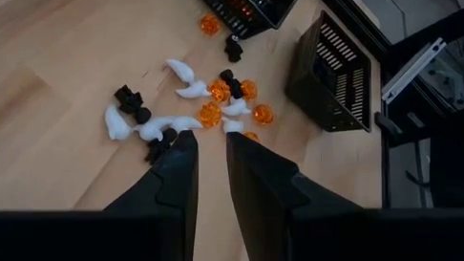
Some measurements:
Query: Relative to my gripper, is the white ghost seen at [119, 130] on the left or the right? Tell me briefly.
Result: Pretty sure it's left.
Query: What is the remaining forward travel for the fingers to reach the white ghost seen at [119, 130]? Tell me briefly.
Result: The white ghost seen at [119, 130] is 11.8 centimetres ahead.
